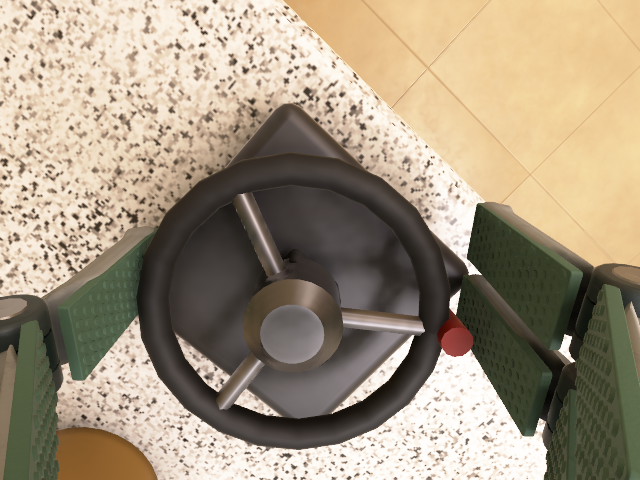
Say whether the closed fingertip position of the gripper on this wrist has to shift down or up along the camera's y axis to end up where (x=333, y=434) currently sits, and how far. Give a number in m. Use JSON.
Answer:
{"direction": "down", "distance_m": 0.065}

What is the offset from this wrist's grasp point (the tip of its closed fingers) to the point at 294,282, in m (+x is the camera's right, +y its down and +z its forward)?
(-0.007, 0.001, -0.032)

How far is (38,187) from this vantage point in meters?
0.219

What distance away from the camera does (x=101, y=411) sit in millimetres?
249

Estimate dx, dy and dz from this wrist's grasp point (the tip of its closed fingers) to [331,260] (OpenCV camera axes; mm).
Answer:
(7, -4, 13)

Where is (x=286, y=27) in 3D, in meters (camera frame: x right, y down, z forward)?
(-0.017, -0.105, 0.204)

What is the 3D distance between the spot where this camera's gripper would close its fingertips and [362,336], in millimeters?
45

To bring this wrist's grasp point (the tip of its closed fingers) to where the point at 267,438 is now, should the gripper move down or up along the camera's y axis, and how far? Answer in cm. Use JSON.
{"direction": "down", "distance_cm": 6.7}

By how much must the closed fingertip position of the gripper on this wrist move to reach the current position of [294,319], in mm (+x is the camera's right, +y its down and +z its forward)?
(-7, 14, -35)

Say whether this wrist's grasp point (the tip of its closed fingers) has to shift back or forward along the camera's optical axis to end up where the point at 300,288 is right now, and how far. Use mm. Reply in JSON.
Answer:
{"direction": "back", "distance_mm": 33}

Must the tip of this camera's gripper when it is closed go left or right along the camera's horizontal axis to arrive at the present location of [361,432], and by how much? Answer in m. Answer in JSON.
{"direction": "right", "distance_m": 0.019}

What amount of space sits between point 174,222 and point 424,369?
11.0cm

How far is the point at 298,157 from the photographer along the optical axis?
0.145m

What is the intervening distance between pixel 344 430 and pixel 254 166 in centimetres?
11.0

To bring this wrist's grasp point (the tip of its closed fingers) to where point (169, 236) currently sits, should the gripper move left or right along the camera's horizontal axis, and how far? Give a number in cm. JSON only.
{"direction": "left", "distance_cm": 5.2}

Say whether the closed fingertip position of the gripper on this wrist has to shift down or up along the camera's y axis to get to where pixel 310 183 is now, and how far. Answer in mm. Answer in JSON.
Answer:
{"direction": "up", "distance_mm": 33}

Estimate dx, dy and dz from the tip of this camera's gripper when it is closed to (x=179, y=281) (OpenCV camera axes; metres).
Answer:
(-0.062, 0.006, 0.014)

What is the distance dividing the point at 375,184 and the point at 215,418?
111 millimetres

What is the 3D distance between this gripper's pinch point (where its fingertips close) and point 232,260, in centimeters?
4.0

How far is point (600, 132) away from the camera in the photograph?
1104 mm
